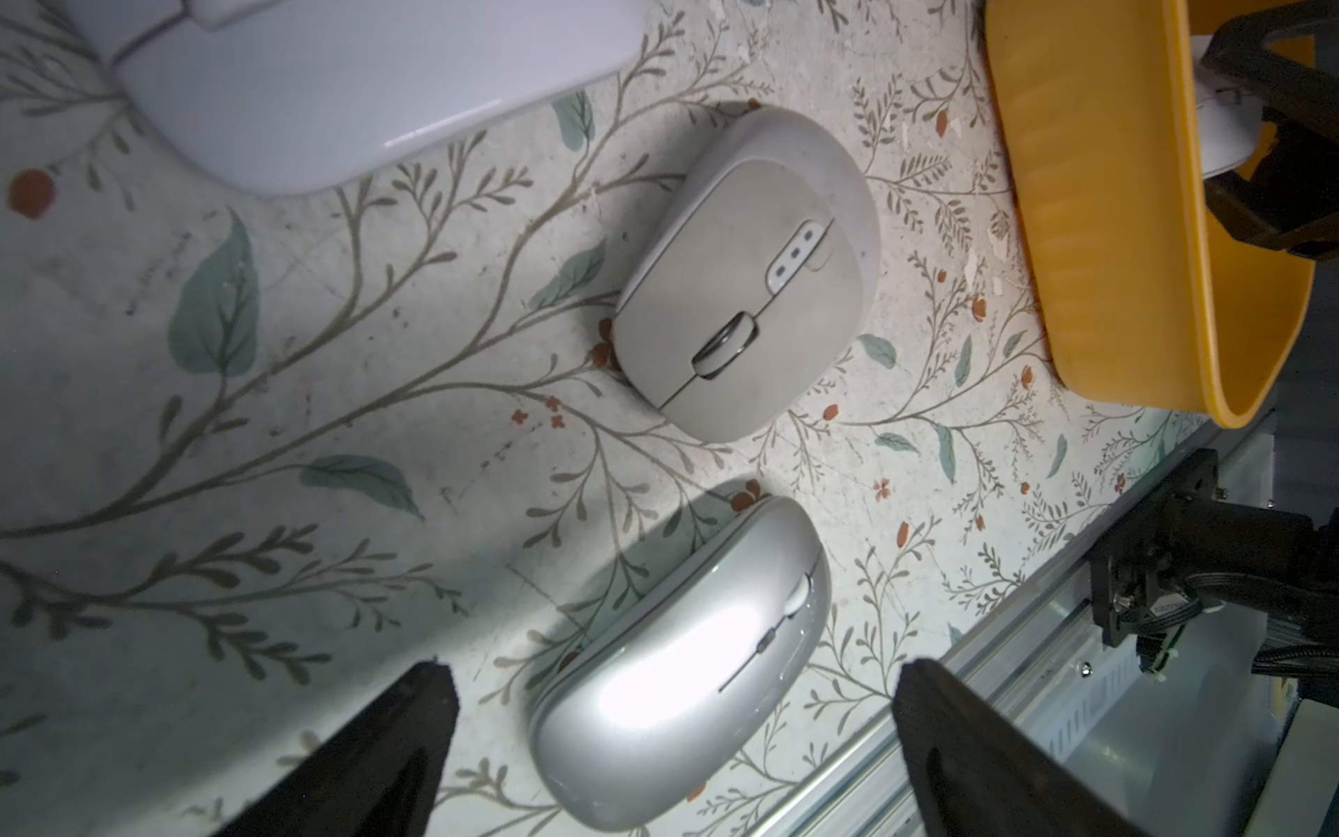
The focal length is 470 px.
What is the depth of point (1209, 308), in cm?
18.6
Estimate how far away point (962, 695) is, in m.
0.079
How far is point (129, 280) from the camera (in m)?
0.091
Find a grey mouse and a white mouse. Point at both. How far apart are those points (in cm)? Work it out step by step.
Grey mouse: at (662, 699), depth: about 13.1 cm
White mouse: at (746, 300), depth: about 12.0 cm
Gap in the image plane: about 10.4 cm
Depth gap = 13.1 - 12.0 = 1.1 cm
Straight-line distance = sqrt(gap in the image plane^2 + depth gap^2) = sqrt(10.4^2 + 1.1^2) = 10.5 cm
